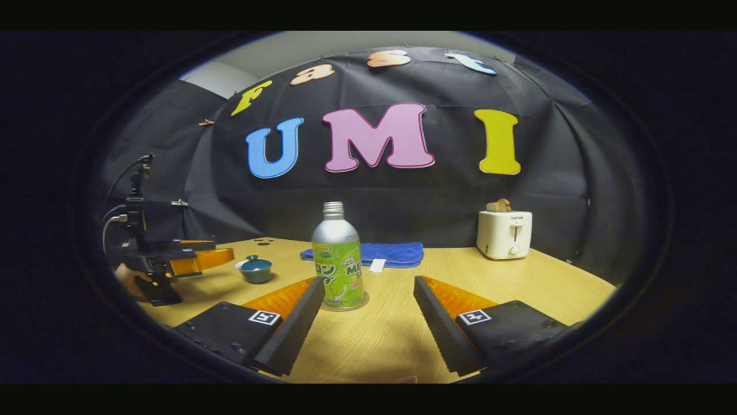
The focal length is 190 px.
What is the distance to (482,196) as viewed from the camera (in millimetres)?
546

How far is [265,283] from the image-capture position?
1.131 feet

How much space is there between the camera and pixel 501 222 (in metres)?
0.39

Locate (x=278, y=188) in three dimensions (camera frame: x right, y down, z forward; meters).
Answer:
(-0.373, -0.111, 0.681)

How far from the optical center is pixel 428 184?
22.77 inches

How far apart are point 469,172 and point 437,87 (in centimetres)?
38.6

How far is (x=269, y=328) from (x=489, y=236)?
1.760 ft

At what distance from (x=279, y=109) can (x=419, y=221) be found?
79.5 centimetres

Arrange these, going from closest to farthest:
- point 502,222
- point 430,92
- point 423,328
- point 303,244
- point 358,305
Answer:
point 423,328 < point 358,305 < point 502,222 < point 430,92 < point 303,244

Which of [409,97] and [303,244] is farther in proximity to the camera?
[303,244]

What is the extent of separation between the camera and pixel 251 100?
0.62 metres

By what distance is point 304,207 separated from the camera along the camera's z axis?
2.206ft

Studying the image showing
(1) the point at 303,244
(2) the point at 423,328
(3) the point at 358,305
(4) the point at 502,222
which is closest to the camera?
(2) the point at 423,328

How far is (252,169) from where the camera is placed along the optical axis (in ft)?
2.21

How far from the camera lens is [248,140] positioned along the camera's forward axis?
651 mm

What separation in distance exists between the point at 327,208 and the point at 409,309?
22.1 centimetres

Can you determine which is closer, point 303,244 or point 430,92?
point 430,92

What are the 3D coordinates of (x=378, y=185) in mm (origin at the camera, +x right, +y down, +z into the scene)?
(29, -99, 610)

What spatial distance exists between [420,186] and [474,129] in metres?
0.31

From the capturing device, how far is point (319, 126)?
24.07 inches

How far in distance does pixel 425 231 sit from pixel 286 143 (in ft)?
2.13

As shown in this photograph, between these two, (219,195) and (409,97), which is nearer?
(409,97)

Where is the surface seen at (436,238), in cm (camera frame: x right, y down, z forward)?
(23.3, 10.3, 60.7)
